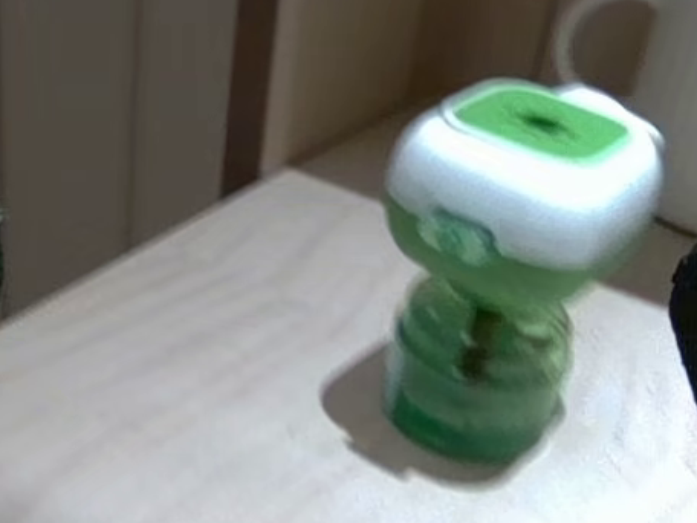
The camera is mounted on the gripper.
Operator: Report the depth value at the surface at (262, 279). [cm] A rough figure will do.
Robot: 31
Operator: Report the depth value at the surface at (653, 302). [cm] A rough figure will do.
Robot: 34
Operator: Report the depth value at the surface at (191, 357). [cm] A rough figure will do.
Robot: 27
